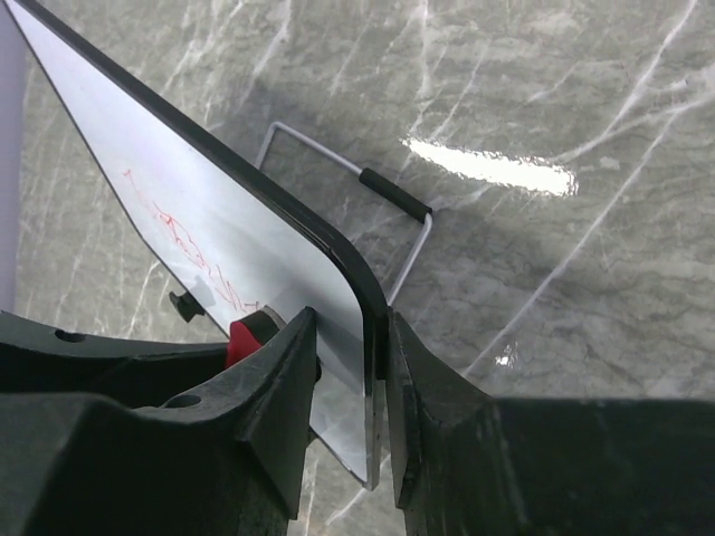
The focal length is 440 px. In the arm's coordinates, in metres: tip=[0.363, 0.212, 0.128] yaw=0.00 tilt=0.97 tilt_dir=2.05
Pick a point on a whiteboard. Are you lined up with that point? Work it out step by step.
Whiteboard: at (247, 248)
Where the gripper would land if lowered straight down: (478, 289)
Error right in the image ≈ -0.037 m
Error up in the image ≈ 0.024 m
Image right, in the arm's axes = (cos(yaw), sin(yaw)) = (cos(0.00), sin(0.00)) = (1.000, 0.000)
Image up, in the arm's axes = (-sin(yaw), cos(yaw)) = (0.000, 1.000)
Move = error right × image right + error up × image up = -0.037 × (1.000, 0.000) + 0.024 × (0.000, 1.000) = (-0.037, 0.024) m
Goal = tip + move = (0.363, 0.212) + (-0.037, 0.024) = (0.326, 0.236) m
Distance to move = √((-0.037)² + 0.024²) = 0.044 m
Lined up (within 0.02 m)? 0.044 ≥ 0.02, so no
